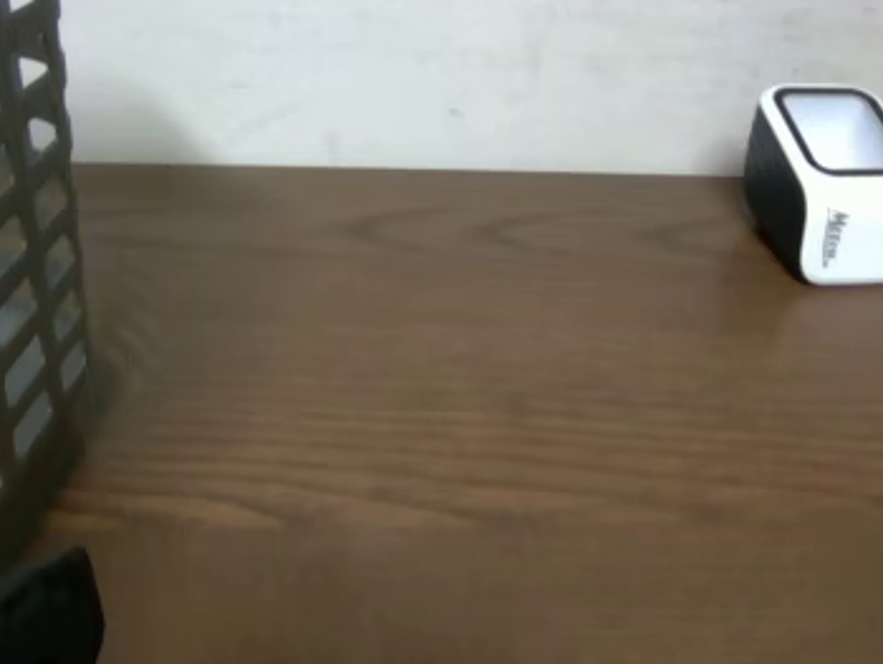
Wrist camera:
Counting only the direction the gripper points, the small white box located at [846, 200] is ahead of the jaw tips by 37 cm.
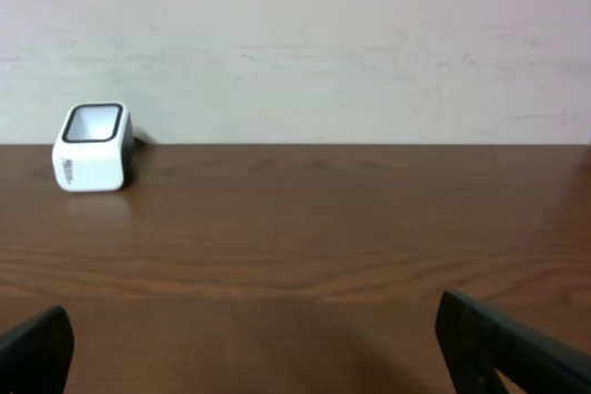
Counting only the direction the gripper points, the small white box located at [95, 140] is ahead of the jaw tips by 38 cm.
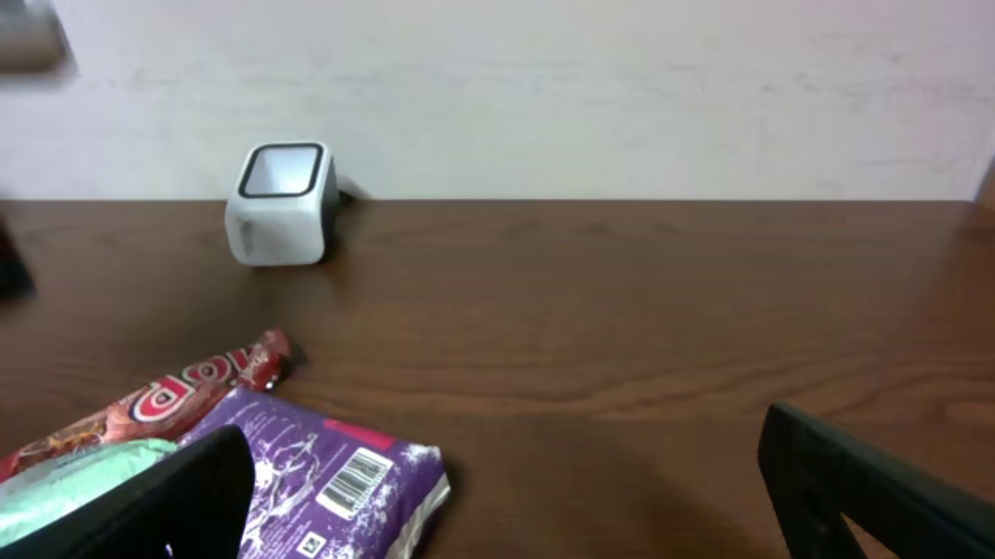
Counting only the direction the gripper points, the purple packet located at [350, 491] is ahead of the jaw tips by 8 cm.
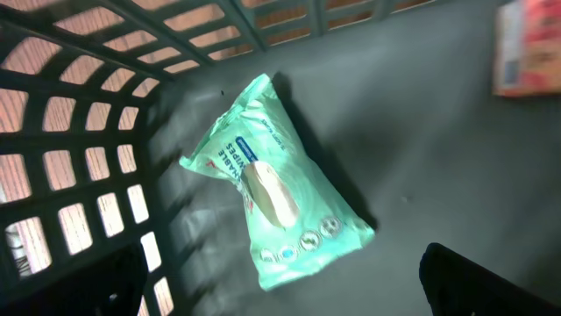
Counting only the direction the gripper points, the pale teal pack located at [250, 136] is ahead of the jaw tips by 9 cm.
